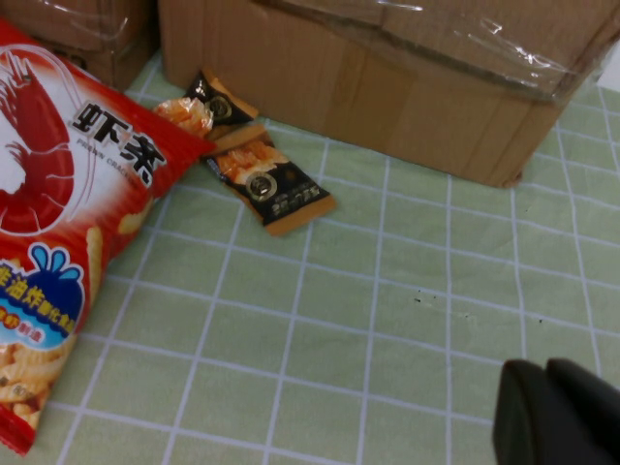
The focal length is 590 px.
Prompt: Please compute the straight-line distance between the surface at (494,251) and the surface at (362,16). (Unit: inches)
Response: approx 7.1 inches

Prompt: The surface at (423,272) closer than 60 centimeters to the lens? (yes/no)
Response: Yes

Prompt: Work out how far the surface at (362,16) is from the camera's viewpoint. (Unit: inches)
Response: About 14.2 inches from the camera.

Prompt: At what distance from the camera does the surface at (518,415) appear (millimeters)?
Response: Around 102 millimeters.

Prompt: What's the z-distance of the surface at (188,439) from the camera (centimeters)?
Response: About 30.0 centimeters from the camera.

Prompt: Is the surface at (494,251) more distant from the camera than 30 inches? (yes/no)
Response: No

